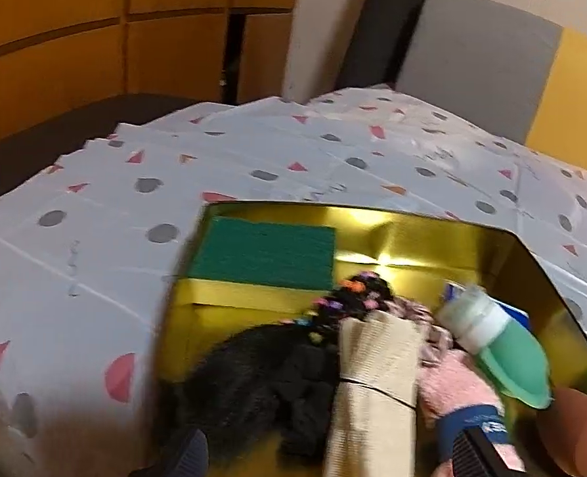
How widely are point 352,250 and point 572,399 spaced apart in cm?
21.2

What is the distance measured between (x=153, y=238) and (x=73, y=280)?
83 mm

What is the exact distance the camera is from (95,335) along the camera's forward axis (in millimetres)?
252

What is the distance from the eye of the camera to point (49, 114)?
2.269ft

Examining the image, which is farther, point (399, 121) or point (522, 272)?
point (399, 121)

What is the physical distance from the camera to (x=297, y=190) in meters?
0.441

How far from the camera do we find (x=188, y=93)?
107.6 cm

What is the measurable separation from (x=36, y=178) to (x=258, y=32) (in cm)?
97.9

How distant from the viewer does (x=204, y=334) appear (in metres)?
0.261

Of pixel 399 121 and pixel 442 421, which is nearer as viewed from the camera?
pixel 442 421

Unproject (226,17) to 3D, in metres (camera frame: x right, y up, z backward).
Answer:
(-0.205, 0.664, -1.061)

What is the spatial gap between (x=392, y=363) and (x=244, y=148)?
0.393m

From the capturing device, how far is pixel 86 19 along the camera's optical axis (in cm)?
67.3

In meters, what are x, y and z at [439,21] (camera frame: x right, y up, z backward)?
(0.374, 0.618, -0.946)

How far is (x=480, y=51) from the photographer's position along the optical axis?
906 millimetres

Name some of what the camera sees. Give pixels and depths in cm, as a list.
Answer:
- shiny gold rectangular tray [391, 255]: 34.5 cm

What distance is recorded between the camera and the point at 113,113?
0.657 meters

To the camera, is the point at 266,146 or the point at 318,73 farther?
the point at 318,73
